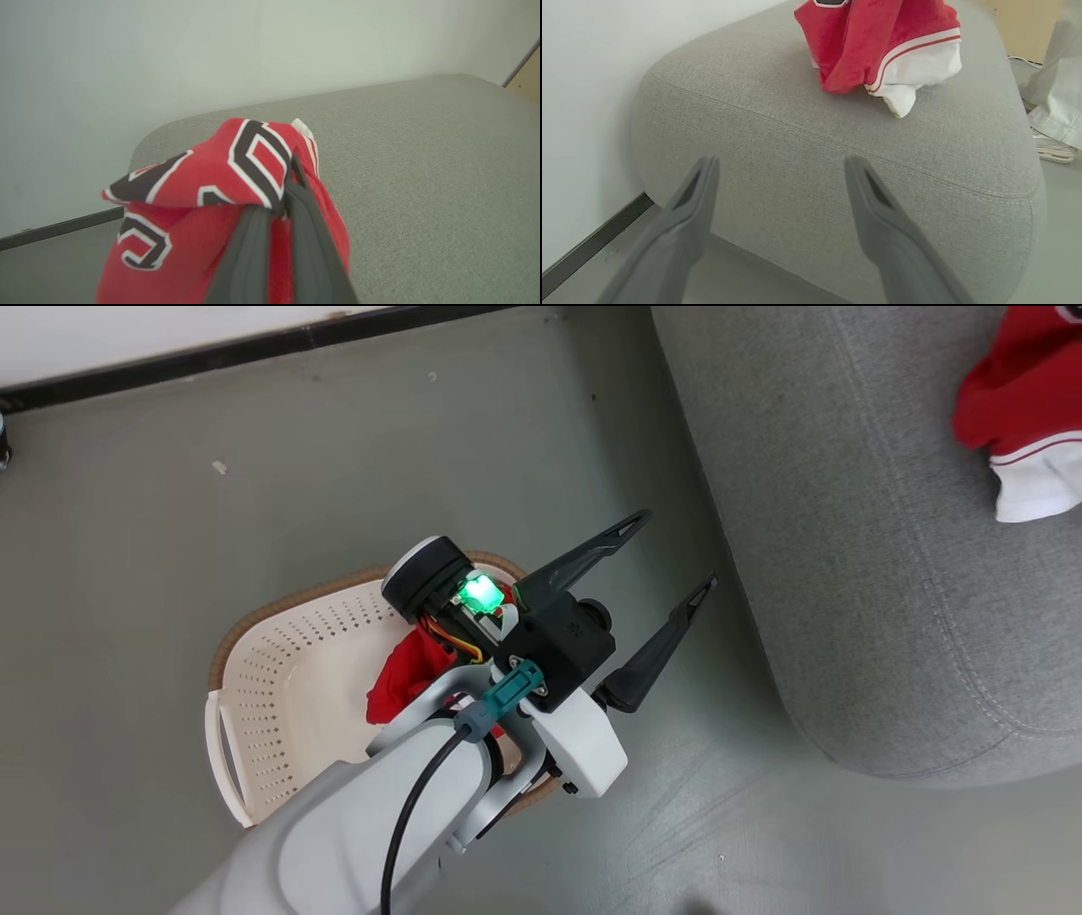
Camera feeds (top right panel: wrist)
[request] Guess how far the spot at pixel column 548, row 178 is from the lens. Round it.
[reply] 0.42 m
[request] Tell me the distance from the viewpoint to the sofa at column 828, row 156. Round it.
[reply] 0.36 m
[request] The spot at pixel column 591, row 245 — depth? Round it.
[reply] 0.54 m
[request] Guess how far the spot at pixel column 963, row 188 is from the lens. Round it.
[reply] 0.34 m
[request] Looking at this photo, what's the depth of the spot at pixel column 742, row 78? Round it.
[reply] 0.40 m
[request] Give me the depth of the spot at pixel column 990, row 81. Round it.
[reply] 0.48 m
